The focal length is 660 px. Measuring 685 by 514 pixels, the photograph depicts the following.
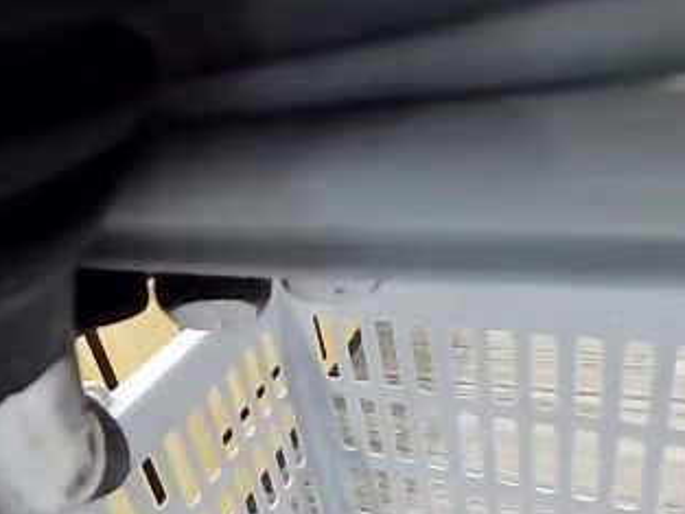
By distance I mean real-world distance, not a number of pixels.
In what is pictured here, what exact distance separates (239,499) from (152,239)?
223 mm

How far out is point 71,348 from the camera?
74 millimetres

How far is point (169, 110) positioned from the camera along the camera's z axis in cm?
6.4

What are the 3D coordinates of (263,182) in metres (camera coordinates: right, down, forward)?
(-0.007, -0.007, 0.060)

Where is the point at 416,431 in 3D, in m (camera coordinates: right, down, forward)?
(0.031, 0.074, 0.288)

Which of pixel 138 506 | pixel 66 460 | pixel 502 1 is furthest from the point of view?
pixel 138 506

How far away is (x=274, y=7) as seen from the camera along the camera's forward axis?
5.8cm

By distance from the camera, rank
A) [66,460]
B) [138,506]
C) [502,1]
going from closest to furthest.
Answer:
[502,1], [66,460], [138,506]

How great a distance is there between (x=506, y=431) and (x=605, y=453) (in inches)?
1.30

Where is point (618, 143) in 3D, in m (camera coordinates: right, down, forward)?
(0.020, -0.008, 0.055)

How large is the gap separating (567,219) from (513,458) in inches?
9.43

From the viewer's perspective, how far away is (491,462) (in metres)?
0.282

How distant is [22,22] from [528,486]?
0.900 feet

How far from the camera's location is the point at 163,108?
6.4 centimetres

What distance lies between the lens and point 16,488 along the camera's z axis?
0.078 m

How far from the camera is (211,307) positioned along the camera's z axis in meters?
0.113

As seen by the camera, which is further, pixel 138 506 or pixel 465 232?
pixel 138 506

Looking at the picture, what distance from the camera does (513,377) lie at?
0.258 m

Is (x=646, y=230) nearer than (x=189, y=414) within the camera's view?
Yes

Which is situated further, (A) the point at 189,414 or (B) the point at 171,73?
(A) the point at 189,414

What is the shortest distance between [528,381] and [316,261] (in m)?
0.209

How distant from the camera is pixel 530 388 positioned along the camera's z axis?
25.8 cm

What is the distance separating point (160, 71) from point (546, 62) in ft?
0.108
